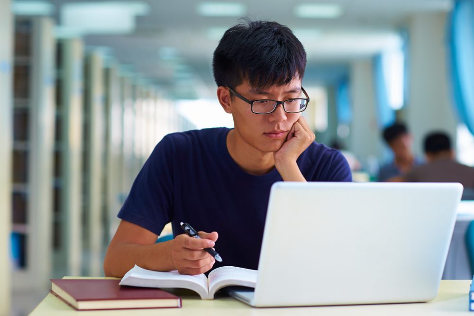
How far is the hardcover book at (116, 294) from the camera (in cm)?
119.4
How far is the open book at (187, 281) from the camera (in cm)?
126.5
